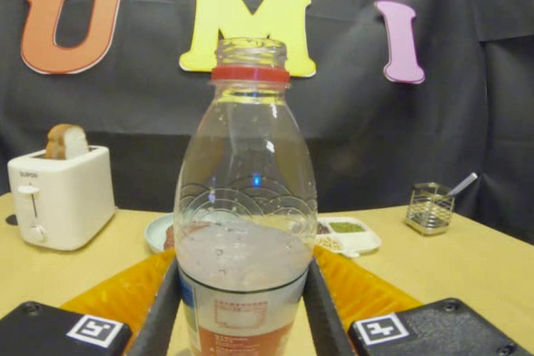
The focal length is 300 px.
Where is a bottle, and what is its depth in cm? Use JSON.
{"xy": [245, 192], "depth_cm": 9.7}
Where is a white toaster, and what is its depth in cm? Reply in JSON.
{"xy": [60, 187], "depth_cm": 37.6}
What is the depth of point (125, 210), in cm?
60.8
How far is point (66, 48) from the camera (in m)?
0.63
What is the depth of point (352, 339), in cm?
6.2
